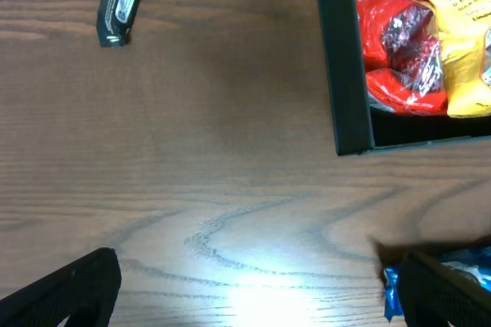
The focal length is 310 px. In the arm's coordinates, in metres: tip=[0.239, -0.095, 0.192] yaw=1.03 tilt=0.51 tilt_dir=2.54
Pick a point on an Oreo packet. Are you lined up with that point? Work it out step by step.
Oreo packet: at (109, 27)
Going straight down, the gripper lands at: (247, 205)
Offset right in the picture ≈ -0.131 m
Offset up in the picture ≈ 0.164 m
Picture right, in the arm's axes = (cos(yaw), sin(yaw)) = (cos(1.03), sin(1.03)) = (0.515, 0.857)
Picture up, in the arm's axes = (-sin(yaw), cos(yaw)) = (-0.857, 0.515)
Move = offset right × picture right + offset up × picture up = -0.131 × (0.515, 0.857) + 0.164 × (-0.857, 0.515) = (-0.208, -0.028) m
New position = tip + move = (0.239, -0.095) + (-0.208, -0.028) = (0.031, -0.123) m
Length of the move = √((-0.208)² + (-0.028)²) = 0.210 m
Lined up (within 0.02 m)? 0.210 ≥ 0.02, so no
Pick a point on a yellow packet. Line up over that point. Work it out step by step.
Yellow packet: at (488, 18)
Going straight down, the gripper lands at: (247, 205)
Offset right in the picture ≈ 0.188 m
Offset up in the picture ≈ 0.155 m
Picture right, in the arm's axes = (cos(yaw), sin(yaw)) = (cos(1.03), sin(1.03)) = (0.515, 0.857)
Picture up, in the arm's axes = (-sin(yaw), cos(yaw)) = (-0.857, 0.515)
Move = offset right × picture right + offset up × picture up = 0.188 × (0.515, 0.857) + 0.155 × (-0.857, 0.515) = (-0.036, 0.241) m
New position = tip + move = (0.239, -0.095) + (-0.036, 0.241) = (0.203, 0.146) m
Length of the move = √((-0.036)² + 0.241²) = 0.244 m
Lined up before moving (within 0.02 m)? 0.244 ≥ 0.02, so no
